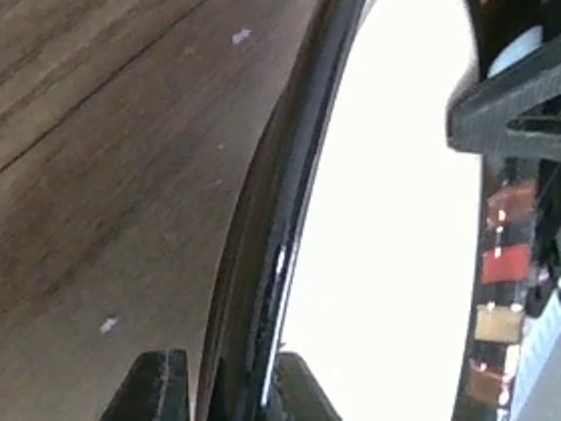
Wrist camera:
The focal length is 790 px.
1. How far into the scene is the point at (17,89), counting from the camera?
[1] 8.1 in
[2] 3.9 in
[1] 8.1 in
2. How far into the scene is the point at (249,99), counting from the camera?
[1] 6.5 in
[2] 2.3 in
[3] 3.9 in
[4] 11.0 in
[4] 11.0 in
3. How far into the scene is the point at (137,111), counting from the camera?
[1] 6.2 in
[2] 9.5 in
[2] 9.5 in
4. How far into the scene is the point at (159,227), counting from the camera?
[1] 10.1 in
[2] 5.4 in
[1] 10.1 in
